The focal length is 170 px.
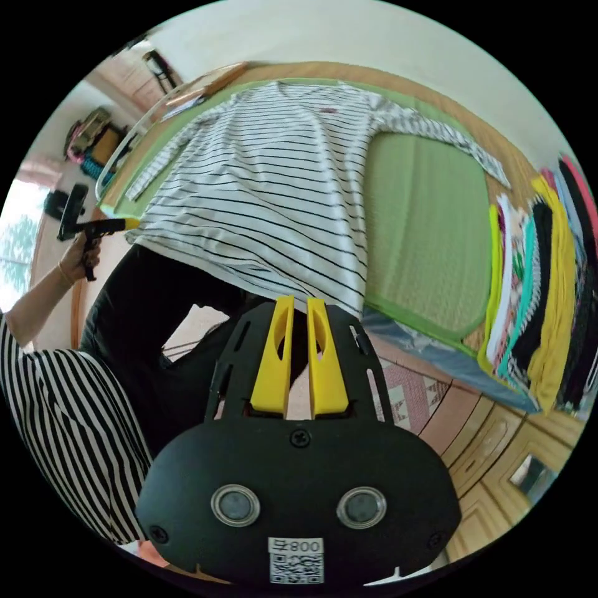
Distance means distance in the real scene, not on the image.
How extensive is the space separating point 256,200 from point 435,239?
496 millimetres

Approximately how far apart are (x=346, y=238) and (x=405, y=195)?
0.807 feet

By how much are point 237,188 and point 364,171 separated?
377mm

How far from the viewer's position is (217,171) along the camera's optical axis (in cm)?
43.7

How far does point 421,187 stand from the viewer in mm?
379

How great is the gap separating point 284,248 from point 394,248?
270 millimetres

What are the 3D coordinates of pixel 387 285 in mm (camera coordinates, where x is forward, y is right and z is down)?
(381, 201, -46)

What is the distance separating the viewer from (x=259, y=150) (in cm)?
44.2

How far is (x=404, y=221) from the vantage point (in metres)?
0.385

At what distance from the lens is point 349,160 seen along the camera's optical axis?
39.5 centimetres

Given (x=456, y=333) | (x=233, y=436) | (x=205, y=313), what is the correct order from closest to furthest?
(x=233, y=436), (x=456, y=333), (x=205, y=313)

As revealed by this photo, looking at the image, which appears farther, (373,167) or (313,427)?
(373,167)

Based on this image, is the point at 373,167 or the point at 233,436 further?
the point at 373,167

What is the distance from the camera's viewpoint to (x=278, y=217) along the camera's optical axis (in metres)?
0.407

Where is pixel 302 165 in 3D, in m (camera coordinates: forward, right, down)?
(0.419, 0.001, -0.411)

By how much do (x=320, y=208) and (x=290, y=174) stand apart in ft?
0.517

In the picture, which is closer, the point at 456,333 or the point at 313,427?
the point at 313,427

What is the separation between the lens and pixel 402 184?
1.280 feet

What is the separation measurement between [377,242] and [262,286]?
0.985 feet

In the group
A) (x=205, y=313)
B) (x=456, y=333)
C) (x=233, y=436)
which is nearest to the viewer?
(x=233, y=436)

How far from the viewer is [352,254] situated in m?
0.379

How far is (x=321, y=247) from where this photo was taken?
0.393 metres

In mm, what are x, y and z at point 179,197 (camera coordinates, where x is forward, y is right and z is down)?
(450, -424, -372)
